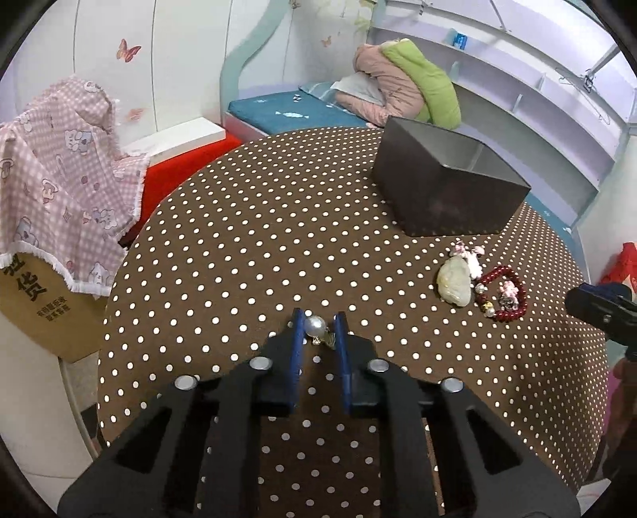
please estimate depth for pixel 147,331 4.3 inches
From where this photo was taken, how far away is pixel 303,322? 4.4 inches
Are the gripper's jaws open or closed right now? The gripper's jaws are open, with a gap between the two tips.
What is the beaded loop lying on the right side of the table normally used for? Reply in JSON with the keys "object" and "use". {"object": "beaded bracelet", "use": "worn around the wrist as jewellery"}
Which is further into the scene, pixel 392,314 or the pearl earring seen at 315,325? pixel 392,314
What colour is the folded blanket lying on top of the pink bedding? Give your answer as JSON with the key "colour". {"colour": "green"}
